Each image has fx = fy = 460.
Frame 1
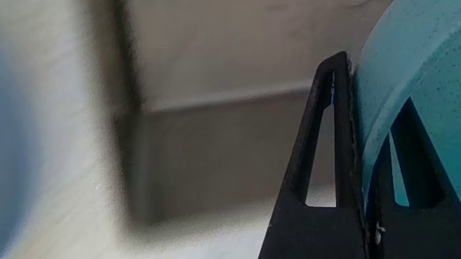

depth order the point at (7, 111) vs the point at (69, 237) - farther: The point at (69, 237).
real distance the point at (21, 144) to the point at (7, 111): 0.020 metres.
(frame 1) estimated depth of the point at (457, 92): 0.141 metres.
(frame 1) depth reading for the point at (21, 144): 0.269 metres.
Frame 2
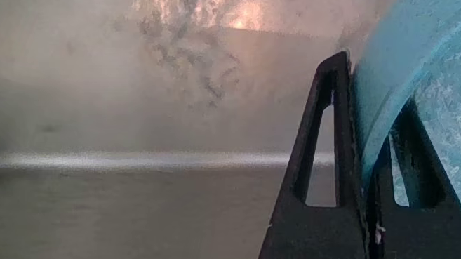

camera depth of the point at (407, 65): 0.084 metres.
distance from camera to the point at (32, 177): 0.364 metres.
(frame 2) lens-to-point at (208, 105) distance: 0.370 metres.
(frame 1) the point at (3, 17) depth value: 0.247 metres.
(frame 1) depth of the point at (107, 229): 0.328 metres.
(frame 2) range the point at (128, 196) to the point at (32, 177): 0.069 metres.
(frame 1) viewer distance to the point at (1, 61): 0.253 metres.
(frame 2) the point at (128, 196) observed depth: 0.363 metres.
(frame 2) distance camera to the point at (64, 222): 0.341 metres.
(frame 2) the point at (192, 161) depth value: 0.387 metres.
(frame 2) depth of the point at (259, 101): 0.378 metres.
